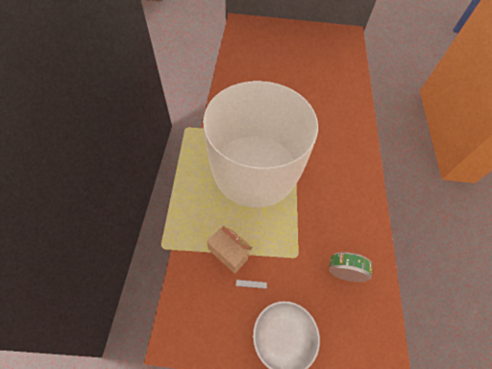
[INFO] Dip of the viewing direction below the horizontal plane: 59 degrees
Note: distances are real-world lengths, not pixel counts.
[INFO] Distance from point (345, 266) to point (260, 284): 7.1 inches
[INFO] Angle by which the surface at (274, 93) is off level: 90 degrees
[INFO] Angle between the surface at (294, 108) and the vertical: 1 degree
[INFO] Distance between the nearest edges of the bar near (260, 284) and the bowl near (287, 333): 1.7 inches
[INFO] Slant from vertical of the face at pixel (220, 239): 90 degrees
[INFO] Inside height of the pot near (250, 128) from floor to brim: 7.2 inches
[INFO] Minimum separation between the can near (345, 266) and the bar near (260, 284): 5.3 inches
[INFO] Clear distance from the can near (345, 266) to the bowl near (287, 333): 3.8 inches
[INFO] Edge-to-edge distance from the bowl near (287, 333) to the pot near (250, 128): 8.8 inches
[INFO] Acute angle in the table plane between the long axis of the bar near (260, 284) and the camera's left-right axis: 4 degrees
